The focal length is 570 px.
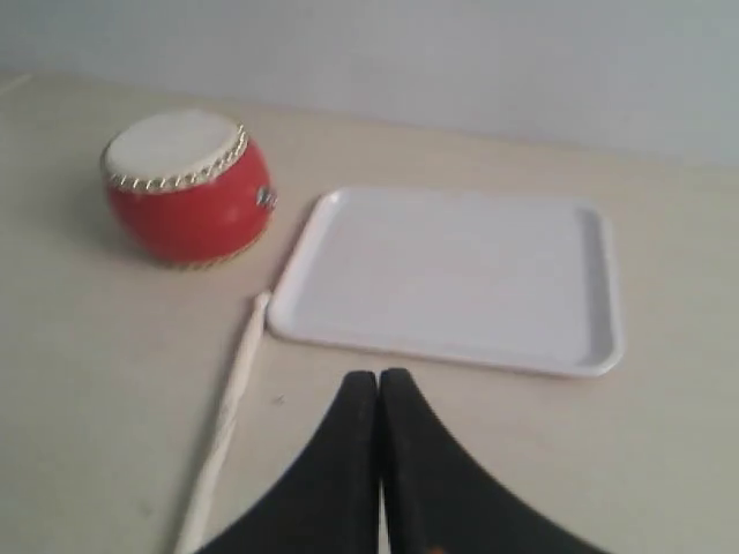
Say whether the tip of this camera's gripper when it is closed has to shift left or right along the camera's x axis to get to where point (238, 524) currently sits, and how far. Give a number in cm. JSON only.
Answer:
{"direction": "left", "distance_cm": 1.7}

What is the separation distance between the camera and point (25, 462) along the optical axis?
0.400 m

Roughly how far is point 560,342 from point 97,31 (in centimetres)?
74.2

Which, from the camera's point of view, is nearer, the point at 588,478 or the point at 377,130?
the point at 588,478

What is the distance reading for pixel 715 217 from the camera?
50.0 centimetres

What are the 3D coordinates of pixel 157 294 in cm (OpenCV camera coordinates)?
(-18.7, 3.6, 50.8)

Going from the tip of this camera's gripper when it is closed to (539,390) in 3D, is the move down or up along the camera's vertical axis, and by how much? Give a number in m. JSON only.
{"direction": "down", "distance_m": 0.060}

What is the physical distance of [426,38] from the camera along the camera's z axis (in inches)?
23.05

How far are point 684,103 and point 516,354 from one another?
0.971ft

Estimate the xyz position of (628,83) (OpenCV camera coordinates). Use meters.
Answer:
(0.241, -0.158, 0.529)

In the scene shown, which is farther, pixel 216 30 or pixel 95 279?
pixel 216 30

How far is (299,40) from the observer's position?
0.658 metres

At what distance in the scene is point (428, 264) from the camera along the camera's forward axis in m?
0.492

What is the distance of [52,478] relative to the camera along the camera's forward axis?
38.9cm

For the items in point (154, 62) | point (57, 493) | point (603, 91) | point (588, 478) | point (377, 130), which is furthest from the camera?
point (154, 62)

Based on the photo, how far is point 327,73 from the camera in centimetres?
67.3

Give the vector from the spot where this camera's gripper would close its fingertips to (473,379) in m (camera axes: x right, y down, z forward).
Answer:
(0.074, 0.055, 0.284)

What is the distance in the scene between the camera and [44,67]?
2.999 feet

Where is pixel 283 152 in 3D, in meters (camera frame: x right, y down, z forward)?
(-0.098, -0.118, 0.663)

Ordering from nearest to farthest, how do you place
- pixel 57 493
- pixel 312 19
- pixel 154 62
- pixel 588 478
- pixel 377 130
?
pixel 588 478
pixel 57 493
pixel 312 19
pixel 377 130
pixel 154 62

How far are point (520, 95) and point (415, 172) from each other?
13.1 centimetres

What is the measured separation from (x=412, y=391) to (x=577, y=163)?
0.533 meters

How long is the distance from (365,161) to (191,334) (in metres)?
0.274

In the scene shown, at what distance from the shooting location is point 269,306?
469 mm

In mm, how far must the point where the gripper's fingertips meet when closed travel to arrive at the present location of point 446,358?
303

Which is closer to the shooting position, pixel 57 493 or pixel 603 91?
pixel 57 493

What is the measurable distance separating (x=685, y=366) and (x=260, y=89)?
576 millimetres
